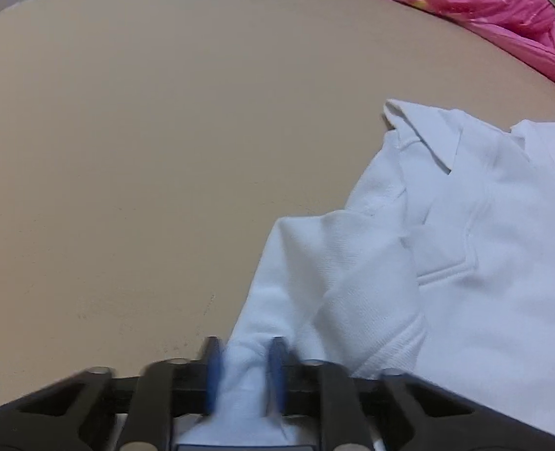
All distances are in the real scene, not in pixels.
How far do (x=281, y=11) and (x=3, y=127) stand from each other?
1.770ft

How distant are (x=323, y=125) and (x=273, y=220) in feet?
0.438

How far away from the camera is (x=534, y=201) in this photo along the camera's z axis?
28.2 cm

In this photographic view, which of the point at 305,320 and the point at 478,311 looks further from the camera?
the point at 478,311

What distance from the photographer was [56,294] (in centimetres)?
17.6

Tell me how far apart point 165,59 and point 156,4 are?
0.353 meters

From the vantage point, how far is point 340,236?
0.570ft

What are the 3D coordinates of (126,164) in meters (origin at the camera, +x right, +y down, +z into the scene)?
(-0.114, -0.048, 0.258)

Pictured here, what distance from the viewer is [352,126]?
329 mm

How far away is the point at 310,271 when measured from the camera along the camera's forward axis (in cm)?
16.7

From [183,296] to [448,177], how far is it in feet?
0.708

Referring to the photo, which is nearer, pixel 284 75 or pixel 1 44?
pixel 284 75

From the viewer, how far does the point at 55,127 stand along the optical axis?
0.289 meters

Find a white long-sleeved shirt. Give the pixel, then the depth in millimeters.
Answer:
(477, 236), 222 millimeters

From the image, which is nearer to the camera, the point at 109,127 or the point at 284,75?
the point at 109,127

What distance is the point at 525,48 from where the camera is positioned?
2.595 feet

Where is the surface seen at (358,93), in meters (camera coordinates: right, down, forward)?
(0.092, -0.148, 0.385)

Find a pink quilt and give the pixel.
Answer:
[526, 14]

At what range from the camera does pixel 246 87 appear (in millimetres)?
361
